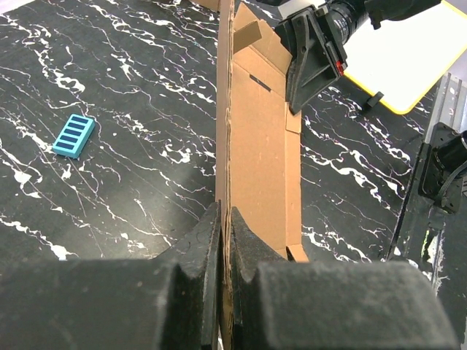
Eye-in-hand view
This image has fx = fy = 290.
Q: Is the claim 'the small blue striped block at pixel 68,145 is not on the left side of the photo' correct?
A: No
Q: Nudging the small blue striped block at pixel 68,145 so it sits nearer the image's vertical centre line means moving it which way, right or left?
A: Right
